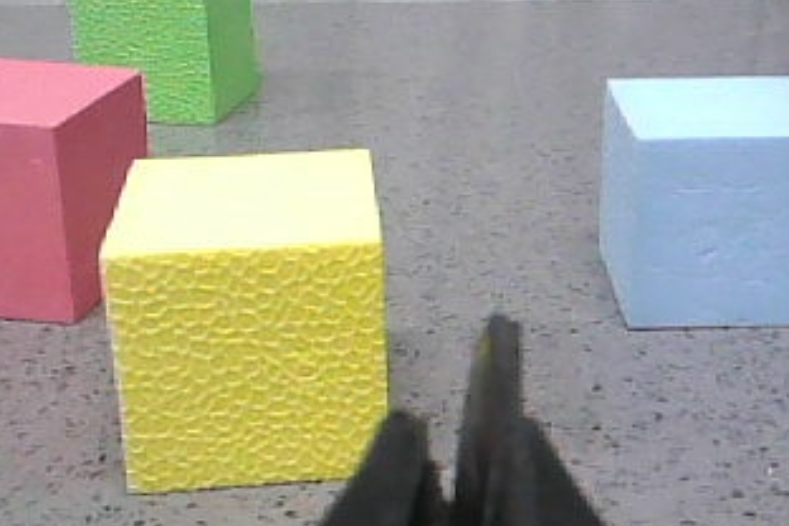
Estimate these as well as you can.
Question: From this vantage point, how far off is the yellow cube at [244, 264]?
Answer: 26.6 cm

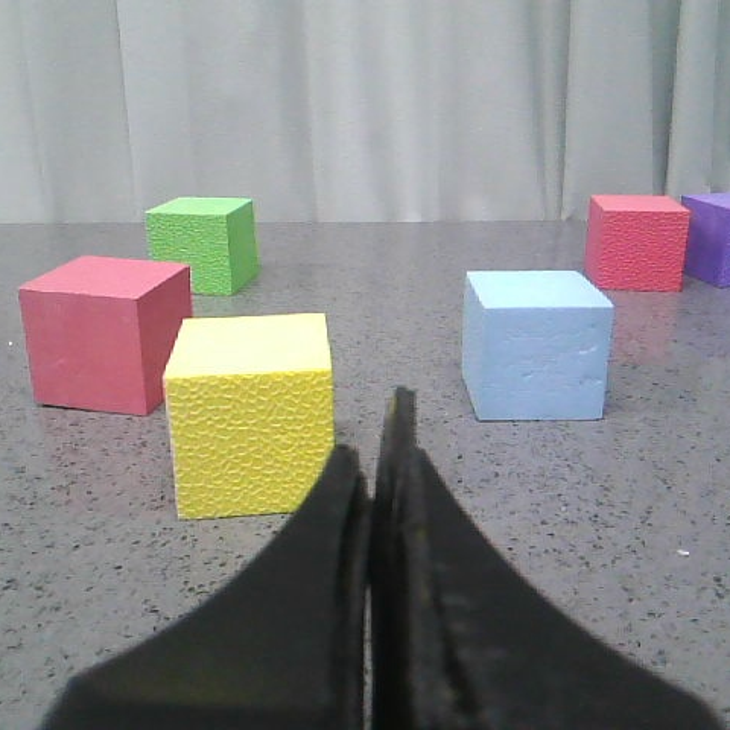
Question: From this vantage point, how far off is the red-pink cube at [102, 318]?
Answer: 34.9 cm

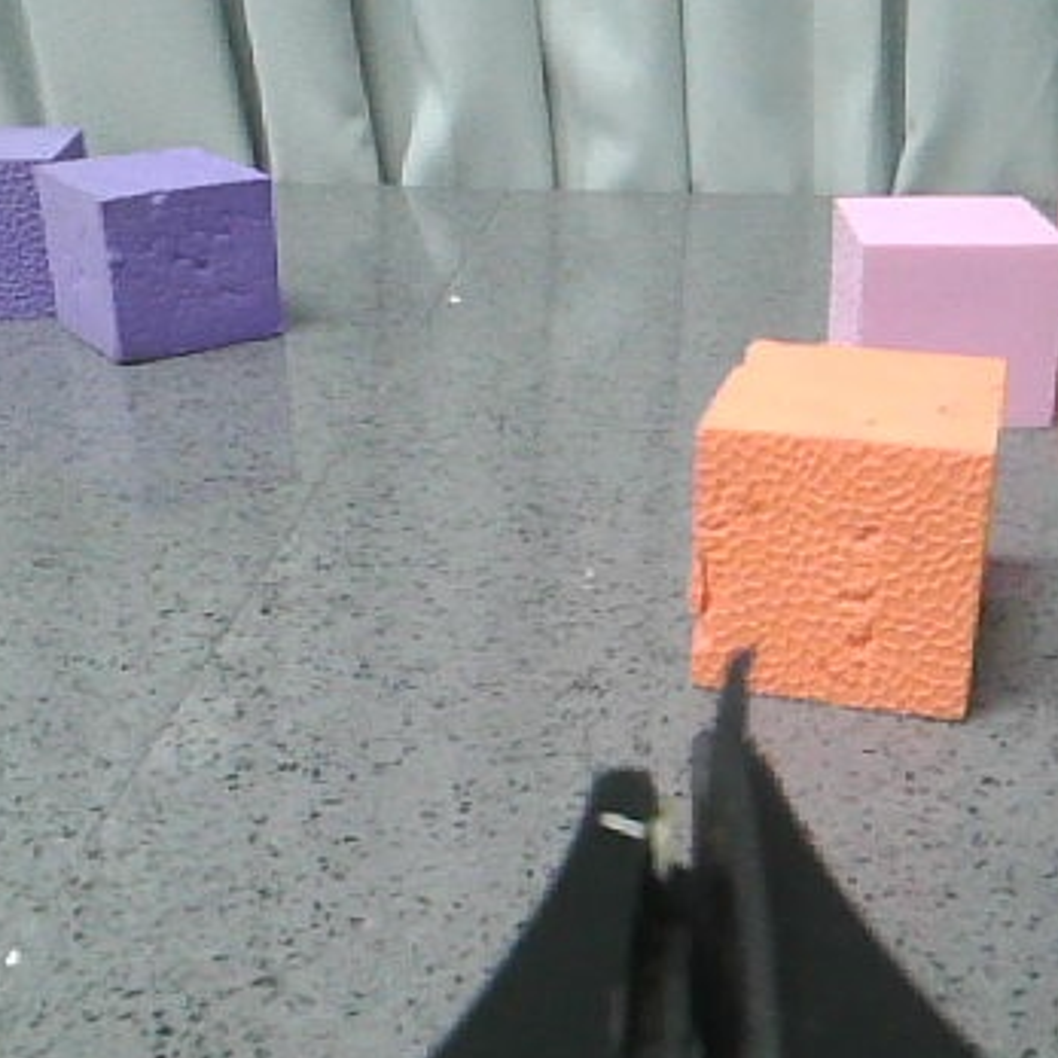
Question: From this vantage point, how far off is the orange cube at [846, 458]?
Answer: 29.5 cm

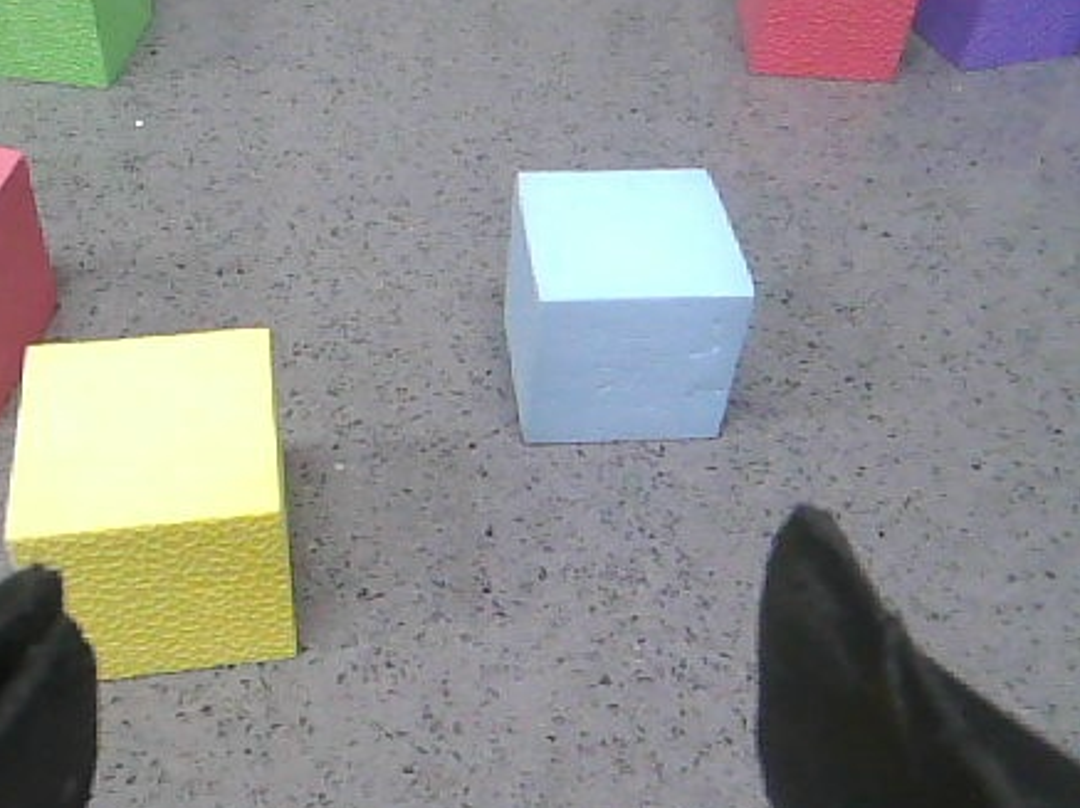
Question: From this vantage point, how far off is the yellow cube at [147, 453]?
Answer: 28.2 cm

